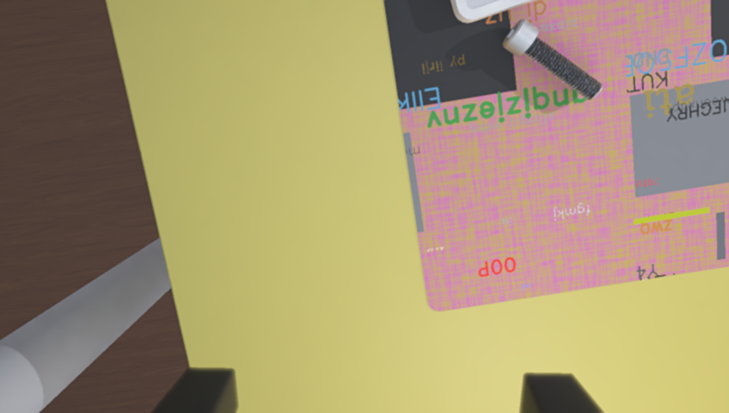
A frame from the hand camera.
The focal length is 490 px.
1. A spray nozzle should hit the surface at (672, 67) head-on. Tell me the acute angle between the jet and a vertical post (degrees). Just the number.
0
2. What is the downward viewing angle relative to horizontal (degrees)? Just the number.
79
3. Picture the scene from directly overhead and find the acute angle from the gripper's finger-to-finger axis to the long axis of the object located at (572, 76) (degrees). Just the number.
34
